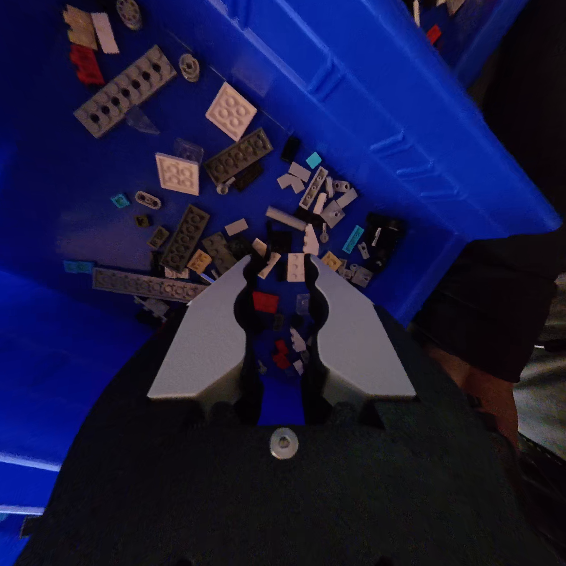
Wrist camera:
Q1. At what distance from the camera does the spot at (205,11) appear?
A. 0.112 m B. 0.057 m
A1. A

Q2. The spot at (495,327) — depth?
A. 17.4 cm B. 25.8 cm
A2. A

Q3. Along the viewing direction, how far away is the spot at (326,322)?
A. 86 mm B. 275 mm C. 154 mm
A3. A

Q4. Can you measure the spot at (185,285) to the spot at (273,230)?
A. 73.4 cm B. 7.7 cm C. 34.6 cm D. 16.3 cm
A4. B

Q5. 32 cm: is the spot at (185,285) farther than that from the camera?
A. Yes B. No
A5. B

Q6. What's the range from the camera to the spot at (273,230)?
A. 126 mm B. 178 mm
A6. B

